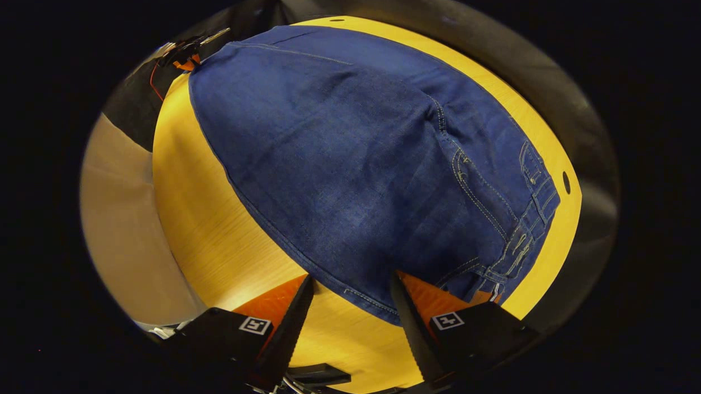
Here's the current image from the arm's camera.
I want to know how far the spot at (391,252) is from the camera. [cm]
The depth is 12.7 cm.
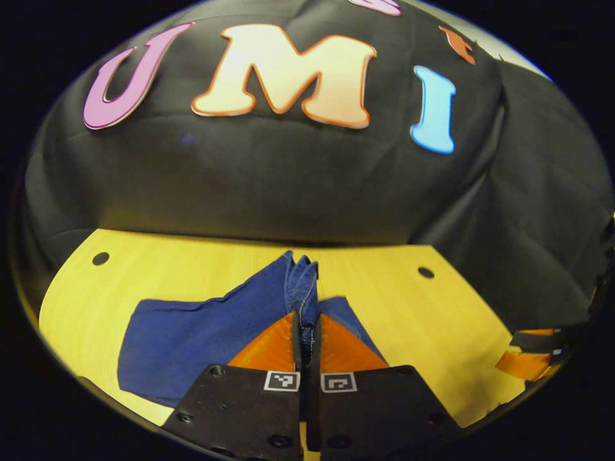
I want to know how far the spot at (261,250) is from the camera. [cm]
The depth is 46.7 cm.
